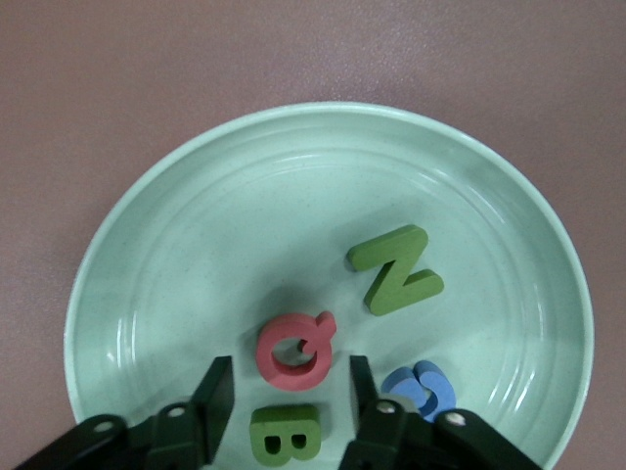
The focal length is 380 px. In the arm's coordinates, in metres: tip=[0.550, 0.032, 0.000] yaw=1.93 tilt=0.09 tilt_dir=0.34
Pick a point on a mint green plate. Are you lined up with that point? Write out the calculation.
Mint green plate: pixel (231, 237)
Where the gripper would land: (290, 374)
Offset right in the picture ≈ -0.022 m
Offset up in the picture ≈ 0.061 m
Picture right, in the arm's axes = (cos(yaw), sin(yaw)) = (cos(1.93), sin(1.93)) = (-0.352, 0.936)
Picture up, in the arm's axes = (-sin(yaw), cos(yaw)) = (-0.936, -0.352)
Move = offset right × picture right + offset up × picture up = -0.022 × (-0.352, 0.936) + 0.061 × (-0.936, -0.352) = (-0.049, -0.042) m
Target = tip + move = (0.550, 0.032) + (-0.049, -0.042) = (0.501, -0.010) m
Length of the move = √((-0.049)² + (-0.042)²) = 0.065 m
Lined up (within 0.02 m)? 0.065 ≥ 0.02, so no
